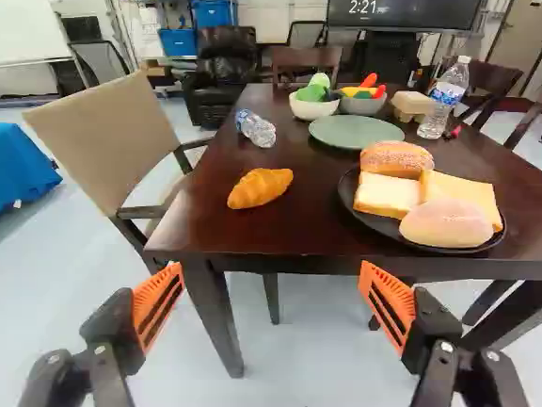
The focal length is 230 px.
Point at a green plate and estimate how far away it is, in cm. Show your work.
Position in the image: (341, 131)
Opposite edges: (310, 132), (403, 132)
Span in the image = 403 − 310 = 93 px
Real span ≈ 25.6 cm
Distance from the camera = focal length × real span ÷ span in the image = 230 × 25.6 ÷ 93 = 63.3 cm
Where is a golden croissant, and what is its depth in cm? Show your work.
Position in the image: (261, 186)
Opposite edges: (256, 168), (263, 204)
Span in the image = √((263 − 256)² + (204 − 168)²) = 37 px
Real span ≈ 6.2 cm
Distance from the camera = focal length × real span ÷ span in the image = 230 × 6.2 ÷ 37 = 38.5 cm
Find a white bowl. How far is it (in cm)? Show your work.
Position in the image: (305, 110)
Opposite edges: (289, 104), (334, 111)
Span in the image = √((334 − 289)² + (111 − 104)²) = 46 px
Real span ≈ 14.3 cm
Distance from the camera = focal length × real span ÷ span in the image = 230 × 14.3 ÷ 46 = 71.5 cm
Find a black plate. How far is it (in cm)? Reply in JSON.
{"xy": [387, 225], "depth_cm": 34.3}
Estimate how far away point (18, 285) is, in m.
1.093
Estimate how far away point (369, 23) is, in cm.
268.1
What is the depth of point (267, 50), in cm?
334.0
